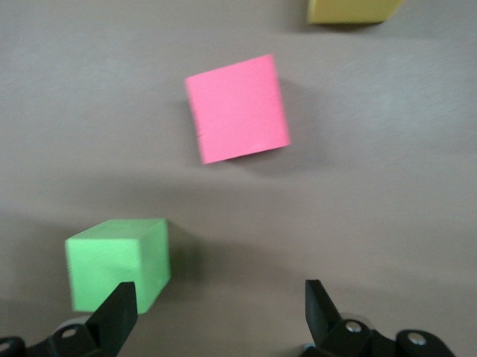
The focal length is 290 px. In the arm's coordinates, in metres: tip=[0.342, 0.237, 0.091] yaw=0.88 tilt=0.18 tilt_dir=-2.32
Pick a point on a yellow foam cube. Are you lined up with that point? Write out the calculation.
Yellow foam cube: at (323, 11)
Going straight down, the gripper lands at: (246, 235)
Gap right in the picture: about 0.063 m
Gap up in the picture: about 0.175 m
Picture right, in the arm's axes = (cos(yaw), sin(yaw)) = (cos(0.88), sin(0.88)) = (0.637, 0.771)
Picture up, in the arm's axes = (-sin(yaw), cos(yaw)) = (-0.771, 0.637)
Move = gap right * picture right + gap up * picture up = 0.063 * (0.637, 0.771) + 0.175 * (-0.771, 0.637) = (-0.095, 0.160) m
Target = tip + move = (0.342, 0.237) + (-0.095, 0.160) = (0.247, 0.397) m
Distance to move = sqrt((-0.095)^2 + 0.160^2) = 0.186 m
Lined up (within 0.02 m)? 0.186 >= 0.02, so no
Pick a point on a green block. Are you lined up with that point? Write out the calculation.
Green block: at (120, 251)
Going straight down, the gripper lands at: (246, 235)
Gap right in the picture: about -0.083 m
Gap up in the picture: about 0.004 m
Picture right, in the arm's axes = (cos(yaw), sin(yaw)) = (cos(0.88), sin(0.88)) = (0.637, 0.771)
Picture up, in the arm's axes = (-sin(yaw), cos(yaw)) = (-0.771, 0.637)
Move = gap right * picture right + gap up * picture up = -0.083 * (0.637, 0.771) + 0.004 * (-0.771, 0.637) = (-0.056, -0.061) m
Target = tip + move = (0.342, 0.237) + (-0.056, -0.061) = (0.286, 0.176) m
Distance to move = sqrt((-0.056)^2 + (-0.061)^2) = 0.083 m
Lined up (within 0.02 m)? 0.083 >= 0.02, so no
